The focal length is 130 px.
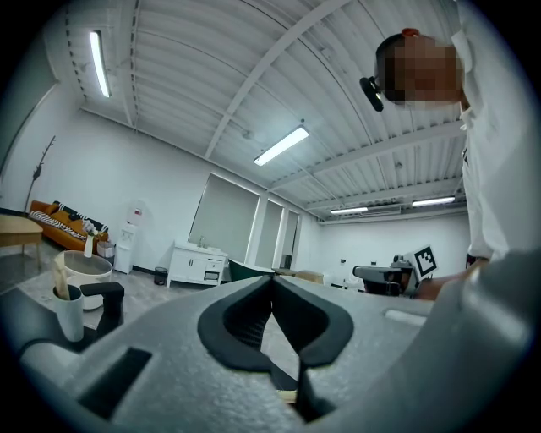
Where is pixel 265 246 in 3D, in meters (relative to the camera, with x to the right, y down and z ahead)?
(-0.170, 1.039, 3.840)

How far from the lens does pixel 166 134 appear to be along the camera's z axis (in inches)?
82.02

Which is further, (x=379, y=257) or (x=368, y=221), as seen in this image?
(x=368, y=221)

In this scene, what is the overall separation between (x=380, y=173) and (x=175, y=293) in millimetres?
4651

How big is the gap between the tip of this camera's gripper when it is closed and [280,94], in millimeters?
2050

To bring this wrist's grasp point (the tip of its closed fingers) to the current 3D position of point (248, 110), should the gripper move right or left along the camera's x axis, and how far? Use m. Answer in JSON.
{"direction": "left", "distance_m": 0.341}

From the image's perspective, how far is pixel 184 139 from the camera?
2.342 m

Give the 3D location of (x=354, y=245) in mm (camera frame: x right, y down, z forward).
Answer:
(3145, 1230, 4184)

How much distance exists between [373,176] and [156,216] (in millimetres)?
4787

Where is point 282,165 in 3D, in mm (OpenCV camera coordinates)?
(288, -1121, 2880)

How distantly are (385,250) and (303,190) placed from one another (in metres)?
3.426

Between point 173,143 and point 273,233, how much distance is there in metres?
3.671

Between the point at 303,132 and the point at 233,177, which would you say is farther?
the point at 233,177

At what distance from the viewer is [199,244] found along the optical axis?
2.580 meters

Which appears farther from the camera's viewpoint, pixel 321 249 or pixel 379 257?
pixel 321 249

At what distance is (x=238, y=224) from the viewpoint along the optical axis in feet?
11.087

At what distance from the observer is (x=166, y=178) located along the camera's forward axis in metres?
2.270

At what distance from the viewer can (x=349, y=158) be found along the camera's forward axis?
6.558 feet

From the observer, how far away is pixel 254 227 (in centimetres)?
362.6

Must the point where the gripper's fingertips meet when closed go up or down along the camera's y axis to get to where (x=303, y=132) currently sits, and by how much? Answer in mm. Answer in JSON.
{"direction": "up", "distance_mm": 1139}

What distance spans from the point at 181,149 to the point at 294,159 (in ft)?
8.615

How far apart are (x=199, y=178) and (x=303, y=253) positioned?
4.250 m

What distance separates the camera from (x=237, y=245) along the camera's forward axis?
3295 millimetres

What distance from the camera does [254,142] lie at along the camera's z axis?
2313 millimetres

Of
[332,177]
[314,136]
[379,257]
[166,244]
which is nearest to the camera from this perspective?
[314,136]

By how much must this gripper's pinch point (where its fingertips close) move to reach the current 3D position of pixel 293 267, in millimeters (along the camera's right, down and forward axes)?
(841, 1954, 4290)

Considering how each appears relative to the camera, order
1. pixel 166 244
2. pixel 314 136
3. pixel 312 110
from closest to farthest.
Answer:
pixel 312 110 → pixel 314 136 → pixel 166 244
